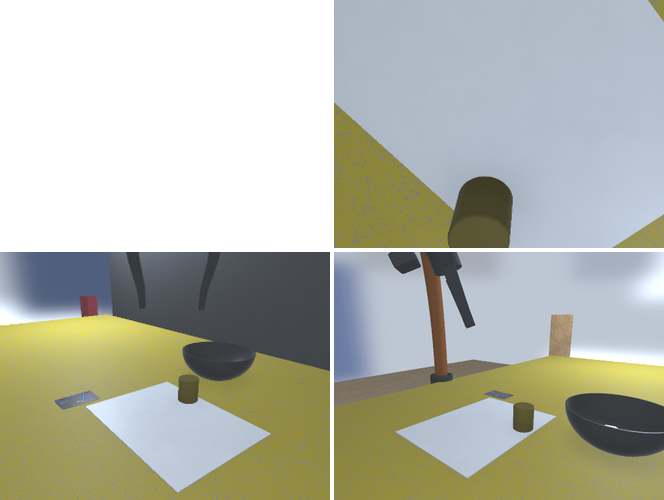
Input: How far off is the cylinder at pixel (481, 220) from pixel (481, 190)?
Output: Roughly 3.2cm
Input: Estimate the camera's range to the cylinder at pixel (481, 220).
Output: Roughly 33.4cm
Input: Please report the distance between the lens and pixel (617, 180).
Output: Roughly 37.4cm
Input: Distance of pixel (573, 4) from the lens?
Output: Roughly 31.6cm
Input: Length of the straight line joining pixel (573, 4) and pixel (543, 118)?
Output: Roughly 8.9cm
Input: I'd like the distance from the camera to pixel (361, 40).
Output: Roughly 33.9cm
